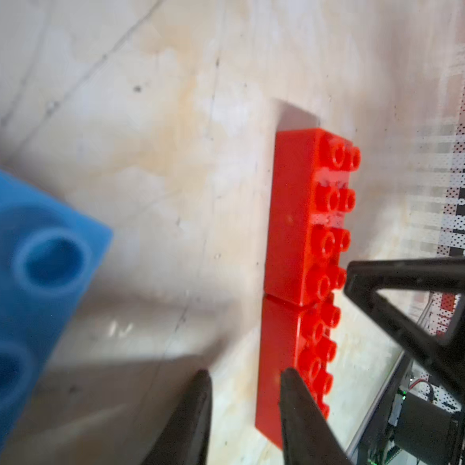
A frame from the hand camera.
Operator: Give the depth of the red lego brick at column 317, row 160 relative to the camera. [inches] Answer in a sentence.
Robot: Seen from the camera, the red lego brick at column 317, row 160 lies at a depth of 3.7 in.
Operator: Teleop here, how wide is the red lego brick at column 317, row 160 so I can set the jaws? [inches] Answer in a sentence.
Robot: The red lego brick at column 317, row 160 is roughly 1.2 in across.
